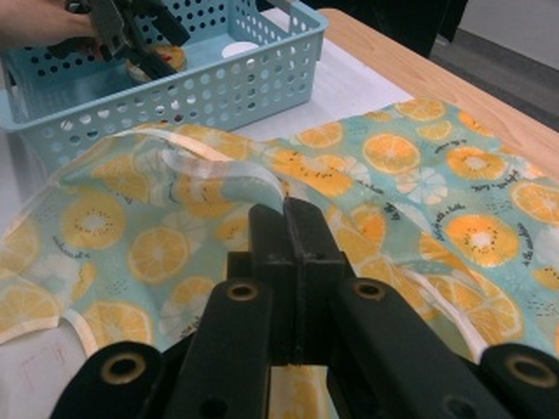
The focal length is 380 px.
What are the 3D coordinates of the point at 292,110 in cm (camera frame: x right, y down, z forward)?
(1.3, -10.5, 40.5)

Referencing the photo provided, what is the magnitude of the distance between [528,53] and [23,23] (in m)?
1.75

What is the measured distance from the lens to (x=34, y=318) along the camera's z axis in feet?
0.80

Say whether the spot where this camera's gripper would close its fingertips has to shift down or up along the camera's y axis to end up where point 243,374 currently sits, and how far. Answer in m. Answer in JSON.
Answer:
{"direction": "down", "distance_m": 0.017}

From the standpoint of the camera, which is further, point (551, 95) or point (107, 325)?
point (551, 95)

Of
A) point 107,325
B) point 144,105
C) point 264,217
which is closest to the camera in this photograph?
point 264,217

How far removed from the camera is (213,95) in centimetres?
33.7

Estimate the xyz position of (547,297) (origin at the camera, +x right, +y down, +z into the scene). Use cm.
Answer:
(17.7, 5.8, 26.6)

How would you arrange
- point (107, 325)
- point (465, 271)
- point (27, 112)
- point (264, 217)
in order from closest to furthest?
1. point (264, 217)
2. point (107, 325)
3. point (465, 271)
4. point (27, 112)

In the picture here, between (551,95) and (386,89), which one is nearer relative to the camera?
(386,89)

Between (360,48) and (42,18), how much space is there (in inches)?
15.18

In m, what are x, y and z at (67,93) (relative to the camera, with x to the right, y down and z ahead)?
(-0.252, -0.138, 0.429)

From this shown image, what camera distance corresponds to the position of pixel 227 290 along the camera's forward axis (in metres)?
0.07

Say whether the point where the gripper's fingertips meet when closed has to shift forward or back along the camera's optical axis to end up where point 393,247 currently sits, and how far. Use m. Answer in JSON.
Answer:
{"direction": "forward", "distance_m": 0.162}

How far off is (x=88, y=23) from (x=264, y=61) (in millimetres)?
174

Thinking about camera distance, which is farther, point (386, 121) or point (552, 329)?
point (386, 121)

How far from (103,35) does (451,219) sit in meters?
0.34

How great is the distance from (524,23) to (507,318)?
1653 mm

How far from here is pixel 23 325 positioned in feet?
0.80

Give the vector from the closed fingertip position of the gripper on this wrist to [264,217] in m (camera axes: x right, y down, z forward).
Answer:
(-0.004, -0.004, 0.000)

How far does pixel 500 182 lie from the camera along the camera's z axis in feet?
1.07

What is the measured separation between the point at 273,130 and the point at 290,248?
1.018 feet

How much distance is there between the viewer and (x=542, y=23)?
1.45 m

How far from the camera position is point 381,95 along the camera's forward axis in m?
0.42

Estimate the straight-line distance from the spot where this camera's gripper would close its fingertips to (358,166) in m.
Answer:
0.25

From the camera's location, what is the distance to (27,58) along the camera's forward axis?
1.329ft

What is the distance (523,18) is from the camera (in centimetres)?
149.6
